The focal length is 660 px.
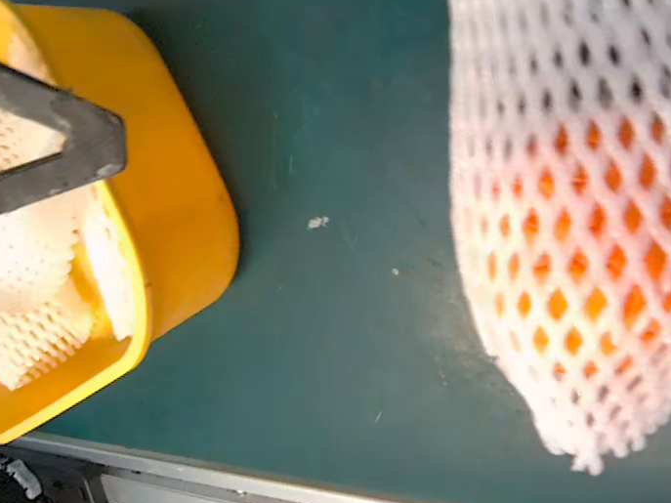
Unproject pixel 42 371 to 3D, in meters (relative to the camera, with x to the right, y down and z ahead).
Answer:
(-0.170, 0.066, 0.425)

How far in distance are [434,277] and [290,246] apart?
7.8cm

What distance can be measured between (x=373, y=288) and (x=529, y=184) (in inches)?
5.48

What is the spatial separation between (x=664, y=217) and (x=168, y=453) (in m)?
0.368

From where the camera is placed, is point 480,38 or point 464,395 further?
point 464,395

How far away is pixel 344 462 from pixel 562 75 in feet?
0.766

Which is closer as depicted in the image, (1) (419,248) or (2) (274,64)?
(1) (419,248)

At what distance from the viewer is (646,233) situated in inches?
5.64

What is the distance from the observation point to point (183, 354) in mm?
393

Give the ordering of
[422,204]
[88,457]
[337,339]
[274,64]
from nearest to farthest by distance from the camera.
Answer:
1. [422,204]
2. [274,64]
3. [337,339]
4. [88,457]

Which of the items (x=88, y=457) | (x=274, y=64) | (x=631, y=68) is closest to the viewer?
(x=631, y=68)

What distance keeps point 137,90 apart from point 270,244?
0.280ft

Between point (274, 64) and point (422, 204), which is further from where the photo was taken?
point (274, 64)

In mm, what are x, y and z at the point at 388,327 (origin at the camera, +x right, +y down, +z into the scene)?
(25, 30, 286)

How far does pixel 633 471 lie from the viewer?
0.751 feet

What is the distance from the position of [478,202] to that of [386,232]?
107 mm

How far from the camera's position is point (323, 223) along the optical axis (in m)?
0.292

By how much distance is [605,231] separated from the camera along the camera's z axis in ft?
0.477

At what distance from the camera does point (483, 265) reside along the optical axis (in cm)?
16.5

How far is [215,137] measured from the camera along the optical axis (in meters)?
0.321

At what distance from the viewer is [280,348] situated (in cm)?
33.6

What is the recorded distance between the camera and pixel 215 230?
0.310 metres

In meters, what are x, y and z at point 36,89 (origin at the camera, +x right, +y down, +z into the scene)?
(-0.078, -0.041, 0.188)
